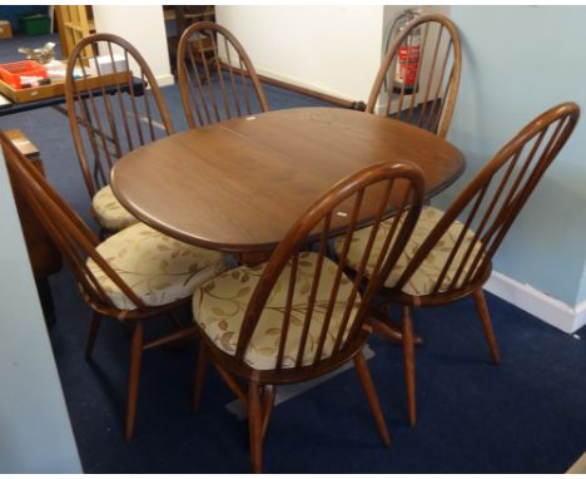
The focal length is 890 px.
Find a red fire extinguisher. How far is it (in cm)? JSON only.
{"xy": [406, 53], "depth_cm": 436.6}
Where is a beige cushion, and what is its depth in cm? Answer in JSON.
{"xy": [267, 335], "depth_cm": 206.0}
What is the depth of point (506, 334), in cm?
269.8
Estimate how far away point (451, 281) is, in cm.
227.9
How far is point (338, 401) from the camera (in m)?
2.45
